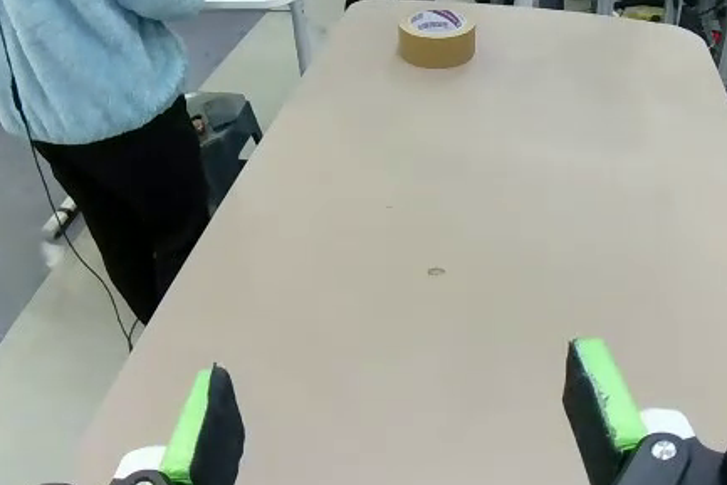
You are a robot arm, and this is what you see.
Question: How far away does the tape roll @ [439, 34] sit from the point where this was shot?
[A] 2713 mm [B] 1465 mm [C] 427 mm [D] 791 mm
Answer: D

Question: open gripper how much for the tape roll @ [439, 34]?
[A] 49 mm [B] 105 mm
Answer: B

